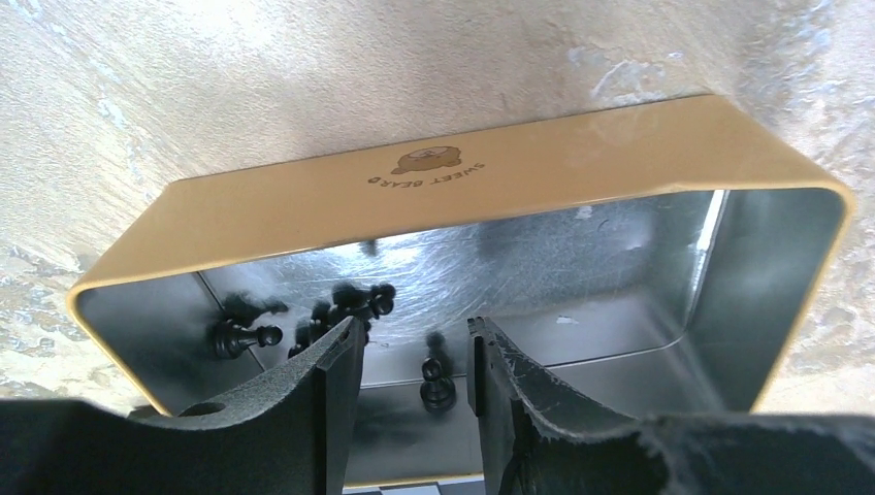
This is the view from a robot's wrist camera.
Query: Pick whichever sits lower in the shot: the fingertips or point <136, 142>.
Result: The fingertips
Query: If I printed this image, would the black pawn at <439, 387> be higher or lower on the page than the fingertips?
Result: Lower
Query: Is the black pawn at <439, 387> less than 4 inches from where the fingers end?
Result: Yes
